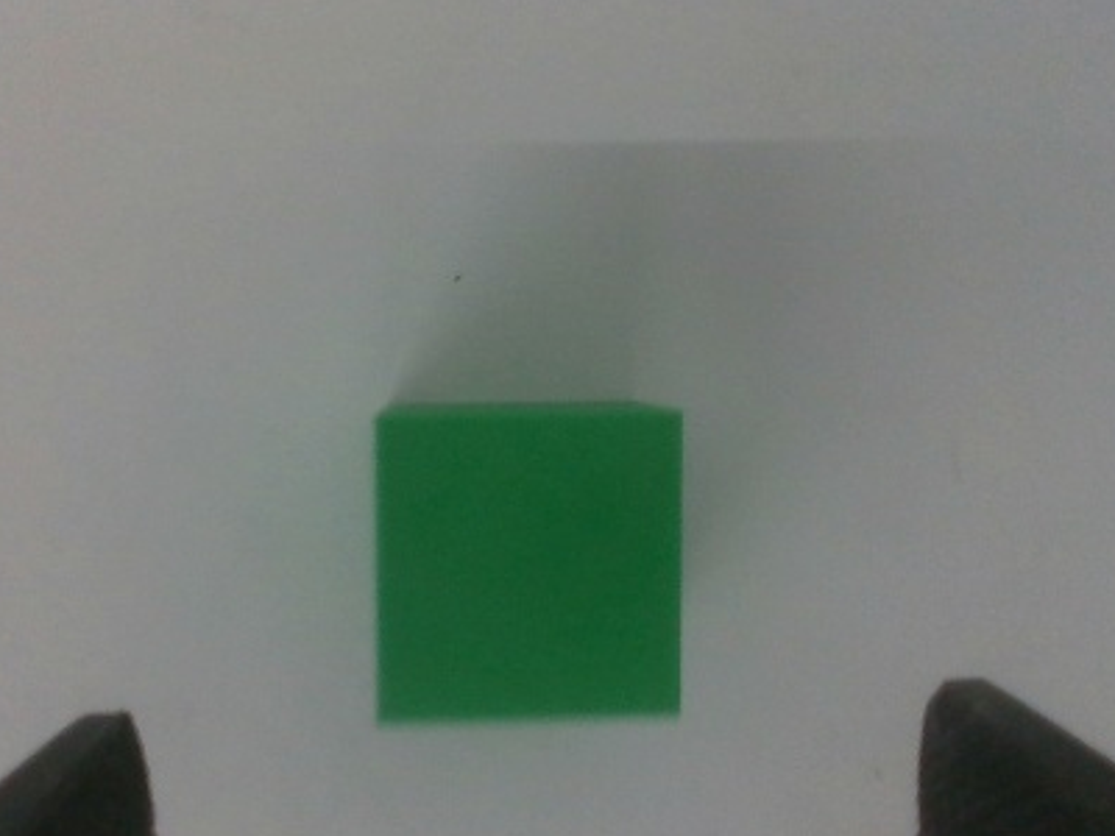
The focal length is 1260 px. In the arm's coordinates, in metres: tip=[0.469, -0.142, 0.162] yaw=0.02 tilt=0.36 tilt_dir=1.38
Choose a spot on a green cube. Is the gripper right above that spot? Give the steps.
Green cube: at (528, 564)
Where the gripper would land: (504, 655)
Gap right in the image: about 0.004 m
Gap up in the image: about 0.014 m
Image right, in the arm's axes = (cos(yaw), sin(yaw)) = (cos(0.02), sin(0.02)) = (1.000, 0.020)
Image up, in the arm's axes = (-sin(yaw), cos(yaw)) = (-0.020, 1.000)
Move = gap right * image right + gap up * image up = 0.004 * (1.000, 0.020) + 0.014 * (-0.020, 1.000) = (0.004, 0.014) m
Goal = tip + move = (0.469, -0.142) + (0.004, 0.014) = (0.473, -0.128) m
Distance to move = sqrt(0.004^2 + 0.014^2) = 0.015 m
Lined up (within 0.02 m)? 0.015 < 0.02, so yes
